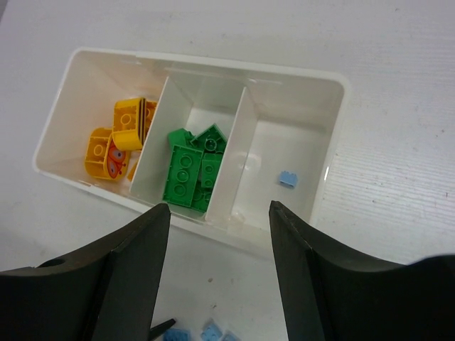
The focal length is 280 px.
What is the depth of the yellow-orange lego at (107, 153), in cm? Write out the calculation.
Real size ~ 5.2 cm
Edges: (102, 178), (112, 135)
Size in the image = sqrt((112 - 102)**2 + (178 - 135)**2) = 44 px
Depth = focal length * real size / size in the image = 280 * 5.2 / 44 = 33.1 cm
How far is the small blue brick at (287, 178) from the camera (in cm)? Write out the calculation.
Real size ~ 1.8 cm
Edges: (279, 176), (296, 181)
Size in the image = sqrt((296 - 279)**2 + (181 - 176)**2) = 18 px
Depth = focal length * real size / size in the image = 280 * 1.8 / 18 = 28.0 cm
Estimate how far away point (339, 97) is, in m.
0.208
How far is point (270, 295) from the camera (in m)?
0.279
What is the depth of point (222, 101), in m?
0.306
